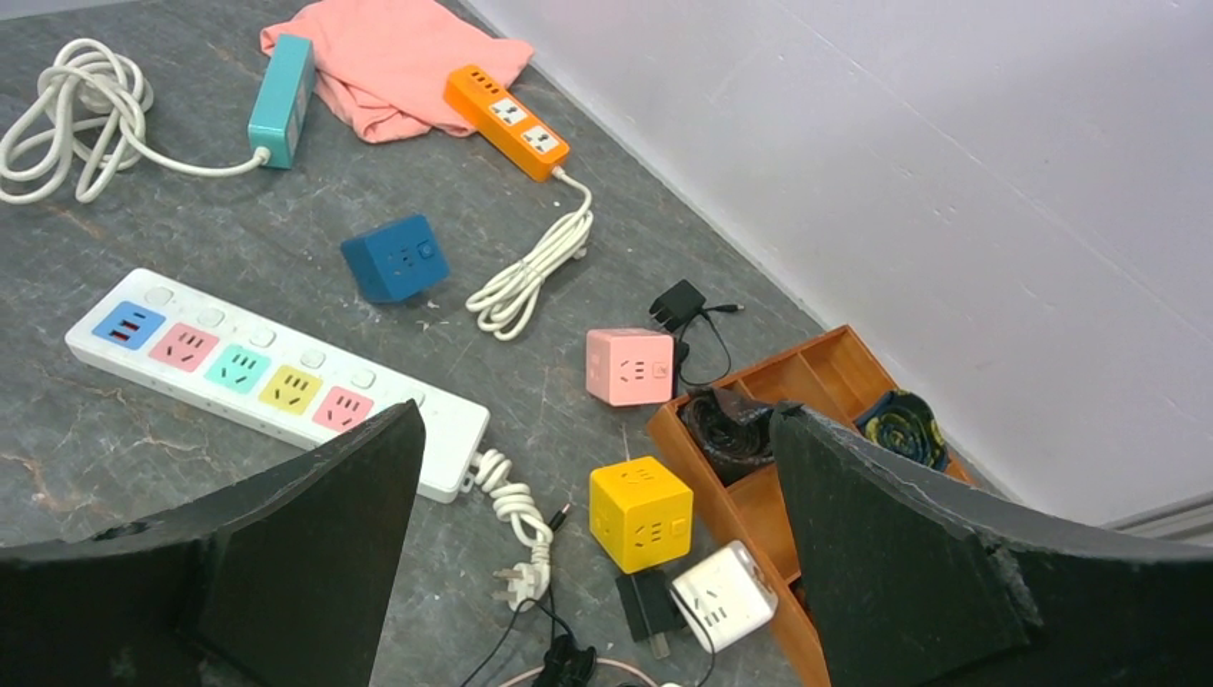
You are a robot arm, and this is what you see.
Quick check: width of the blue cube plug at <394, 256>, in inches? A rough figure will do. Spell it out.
Three inches.
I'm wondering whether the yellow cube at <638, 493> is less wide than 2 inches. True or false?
False.
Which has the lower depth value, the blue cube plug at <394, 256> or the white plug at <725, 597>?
The white plug.
